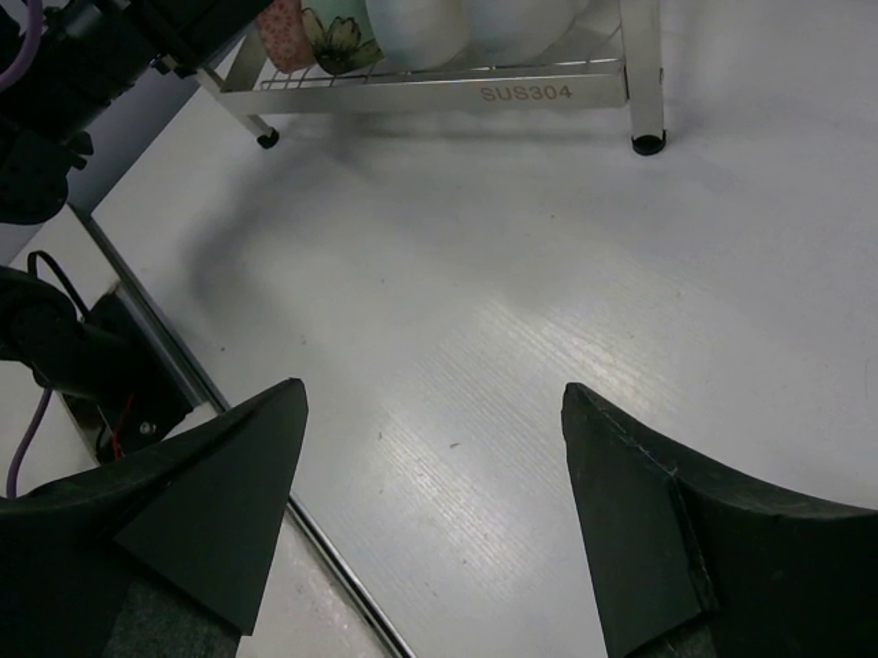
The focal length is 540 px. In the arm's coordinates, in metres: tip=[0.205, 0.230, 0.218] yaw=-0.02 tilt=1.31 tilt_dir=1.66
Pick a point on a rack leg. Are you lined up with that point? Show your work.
Rack leg: at (641, 28)
Where the gripper would land, going straight down: (581, 483)
Gap right in the picture ~ 0.077 m
Gap up in the picture ~ 0.233 m
Picture right, in the arm's axes = (cos(yaw), sin(yaw)) = (cos(-0.02), sin(-0.02)) = (1.000, -0.020)
Picture up, in the arm's axes = (-sin(yaw), cos(yaw)) = (0.020, 1.000)
Move = gap right * picture right + gap up * picture up = 0.077 * (1.000, -0.020) + 0.233 * (0.020, 1.000) = (0.082, 0.231) m
Target = tip + move = (0.205, 0.230) + (0.082, 0.231) = (0.287, 0.461) m
Length of the move = sqrt(0.082**2 + 0.231**2) = 0.245 m
Lined up (within 0.02 m)? 0.245 >= 0.02, so no
